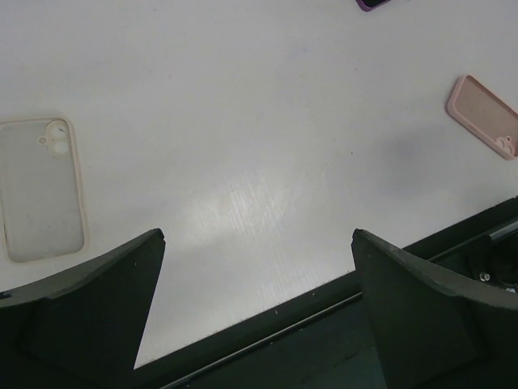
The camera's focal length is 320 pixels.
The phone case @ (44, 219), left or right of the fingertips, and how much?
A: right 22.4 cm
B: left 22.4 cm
B: left 22.4 cm

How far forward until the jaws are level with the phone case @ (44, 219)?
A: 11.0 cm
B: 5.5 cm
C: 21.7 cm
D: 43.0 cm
A: 11.0 cm

